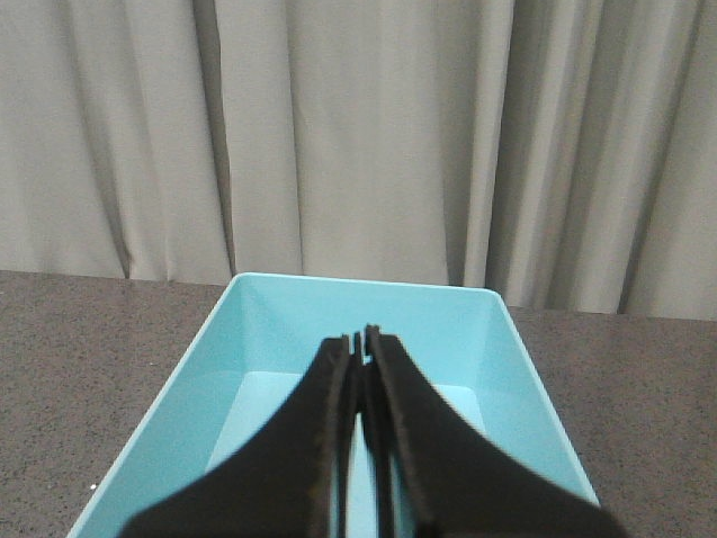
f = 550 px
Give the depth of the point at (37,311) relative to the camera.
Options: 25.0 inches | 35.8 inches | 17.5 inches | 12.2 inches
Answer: 25.0 inches
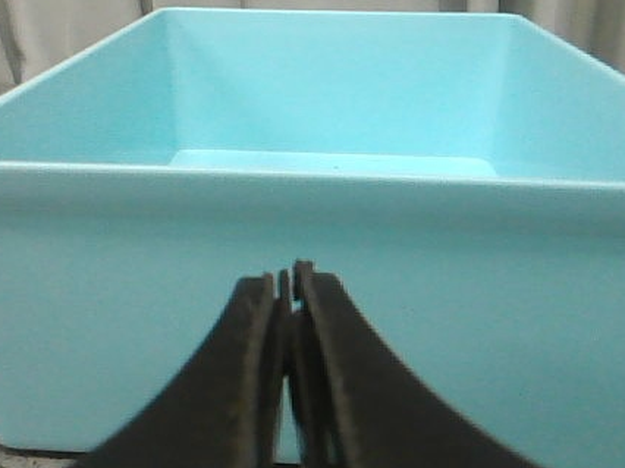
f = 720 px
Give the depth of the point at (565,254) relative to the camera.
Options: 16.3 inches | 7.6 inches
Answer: 7.6 inches
